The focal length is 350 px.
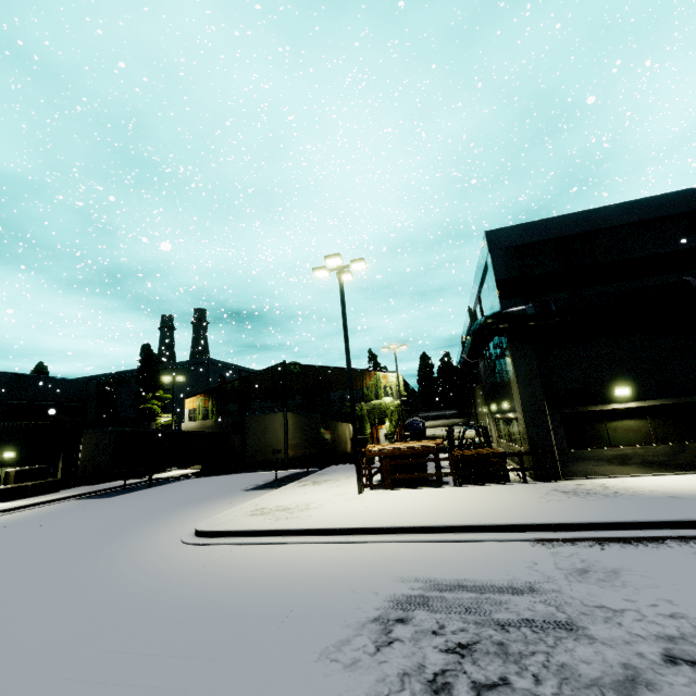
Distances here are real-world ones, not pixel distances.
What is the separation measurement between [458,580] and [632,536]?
4219mm

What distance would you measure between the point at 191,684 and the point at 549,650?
4.37 m

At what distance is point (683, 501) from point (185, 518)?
15953 mm

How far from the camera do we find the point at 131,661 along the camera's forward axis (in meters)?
4.82

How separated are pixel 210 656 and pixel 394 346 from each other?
94.4ft

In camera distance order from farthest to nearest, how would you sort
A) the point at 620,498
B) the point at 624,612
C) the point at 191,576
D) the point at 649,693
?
1. the point at 620,498
2. the point at 191,576
3. the point at 624,612
4. the point at 649,693

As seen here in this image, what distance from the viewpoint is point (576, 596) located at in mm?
5414

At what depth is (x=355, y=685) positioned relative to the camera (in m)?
3.96

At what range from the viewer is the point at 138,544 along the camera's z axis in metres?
10.6

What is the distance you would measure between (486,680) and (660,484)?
10.9 meters

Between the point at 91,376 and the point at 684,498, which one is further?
the point at 91,376

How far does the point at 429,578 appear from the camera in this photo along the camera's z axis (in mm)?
6523

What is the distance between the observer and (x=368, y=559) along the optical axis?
769 cm

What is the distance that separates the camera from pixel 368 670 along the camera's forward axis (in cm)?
421

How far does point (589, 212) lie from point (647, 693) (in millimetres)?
16721

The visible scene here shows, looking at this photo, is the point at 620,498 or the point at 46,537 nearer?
the point at 620,498

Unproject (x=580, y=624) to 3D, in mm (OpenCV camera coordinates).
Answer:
(3140, 3744, 4707)

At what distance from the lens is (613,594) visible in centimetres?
539

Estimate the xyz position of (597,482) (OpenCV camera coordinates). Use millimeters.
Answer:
(8612, 4634, 12008)

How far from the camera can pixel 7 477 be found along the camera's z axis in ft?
73.6

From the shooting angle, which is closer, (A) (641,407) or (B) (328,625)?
(B) (328,625)

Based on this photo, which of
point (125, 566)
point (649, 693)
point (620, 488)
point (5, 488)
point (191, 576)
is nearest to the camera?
point (649, 693)

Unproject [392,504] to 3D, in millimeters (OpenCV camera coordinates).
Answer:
(1470, 5210, 11617)
